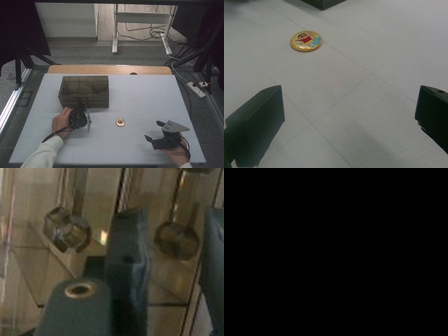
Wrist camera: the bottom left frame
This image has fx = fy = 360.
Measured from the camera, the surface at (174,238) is 9.6 cm away.
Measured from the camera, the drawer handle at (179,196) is 9.8 cm away.
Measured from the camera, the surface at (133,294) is 7.4 cm away.
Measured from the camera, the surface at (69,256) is 9.1 cm away.
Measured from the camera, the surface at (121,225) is 8.7 cm away.
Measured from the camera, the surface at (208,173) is 9.9 cm away.
